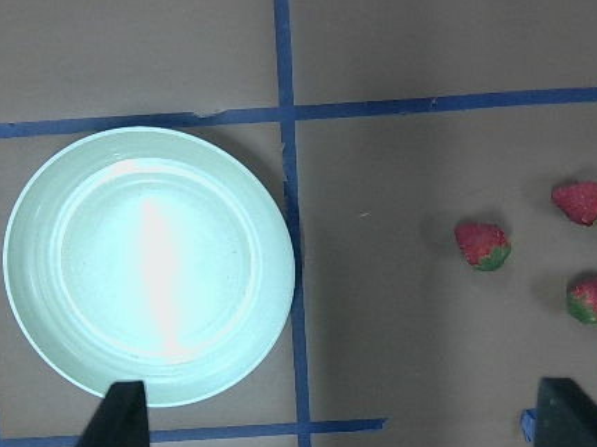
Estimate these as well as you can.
Could you tell me the width of the red strawberry seen at (484,242)? Answer in m. Roughly is fine.
Around 0.03 m across.
What is the true 3D distance from the plate seen at (148,262) to the red strawberry seen at (484,242)? Answer in m. Roughly is fine.
That's roughly 0.23 m.
